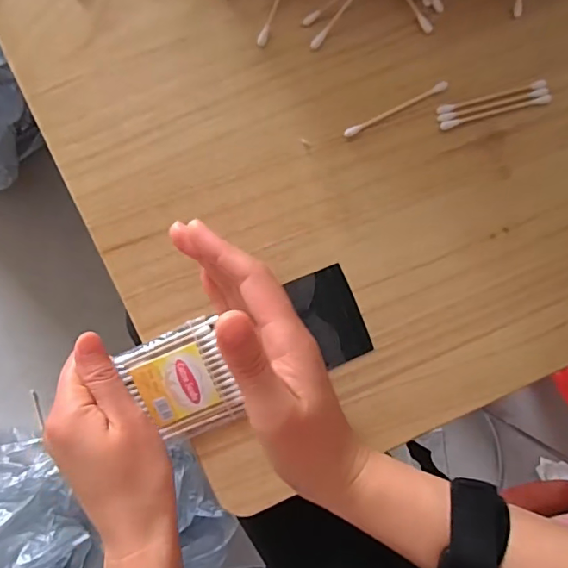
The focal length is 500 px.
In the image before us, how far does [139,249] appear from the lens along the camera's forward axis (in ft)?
0.990

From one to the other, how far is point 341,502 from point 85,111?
10.27 inches

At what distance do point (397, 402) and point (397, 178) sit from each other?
14.1cm

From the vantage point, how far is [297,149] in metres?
0.309

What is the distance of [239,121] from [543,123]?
0.190 metres

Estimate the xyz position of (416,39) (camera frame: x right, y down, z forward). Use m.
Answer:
(0.080, -0.147, 0.314)

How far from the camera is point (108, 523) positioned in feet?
0.865

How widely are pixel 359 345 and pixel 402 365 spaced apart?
0.031m

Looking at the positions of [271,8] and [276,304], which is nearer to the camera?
[276,304]

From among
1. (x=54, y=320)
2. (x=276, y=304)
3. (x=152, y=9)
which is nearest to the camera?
(x=276, y=304)

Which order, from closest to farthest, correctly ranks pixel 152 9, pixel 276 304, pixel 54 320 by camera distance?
1. pixel 276 304
2. pixel 152 9
3. pixel 54 320

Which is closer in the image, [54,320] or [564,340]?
[564,340]

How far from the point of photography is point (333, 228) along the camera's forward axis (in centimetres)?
31.3

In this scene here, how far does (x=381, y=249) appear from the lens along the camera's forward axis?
0.316m

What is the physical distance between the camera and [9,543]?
1.913 feet

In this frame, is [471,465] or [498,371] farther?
[471,465]

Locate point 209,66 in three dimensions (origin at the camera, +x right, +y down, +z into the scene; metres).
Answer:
(-0.044, -0.128, 0.304)

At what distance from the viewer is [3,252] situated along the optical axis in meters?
0.770

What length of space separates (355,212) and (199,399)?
15.0cm

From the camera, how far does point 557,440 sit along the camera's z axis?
0.870 meters

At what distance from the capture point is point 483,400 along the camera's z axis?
32.1 cm

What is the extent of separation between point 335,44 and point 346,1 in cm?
2.3

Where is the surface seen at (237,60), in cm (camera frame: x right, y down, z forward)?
(-2.8, -13.2, 30.5)
